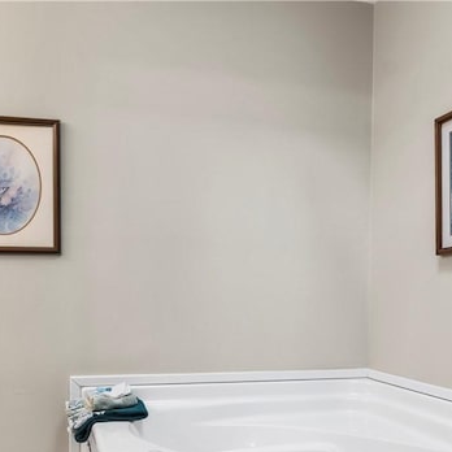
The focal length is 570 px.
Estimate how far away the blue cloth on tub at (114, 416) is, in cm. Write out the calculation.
Opposite edges: (72, 434), (145, 405)
Physical span ≈ 28.4 cm
Apparent span = sqrt((145 - 72)^2 + (434 - 405)^2) = 79 px
Distance from the camera = focal length * physical span / apparent span = 570 * 28.4 / 79 = 204.9 cm
